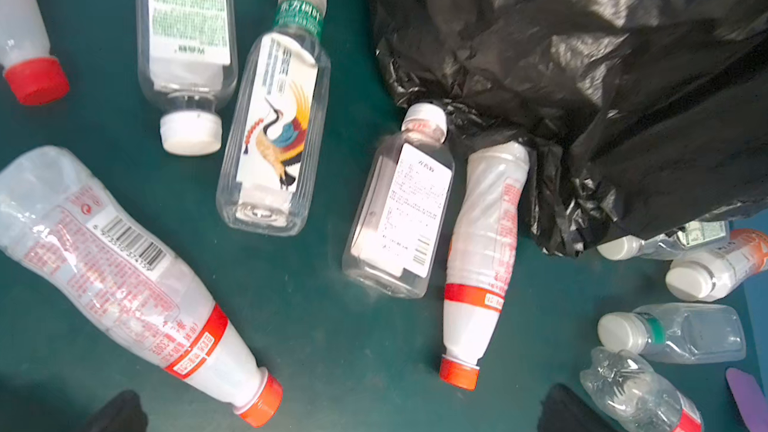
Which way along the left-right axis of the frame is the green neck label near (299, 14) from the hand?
left

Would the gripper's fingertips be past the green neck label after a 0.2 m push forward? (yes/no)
no

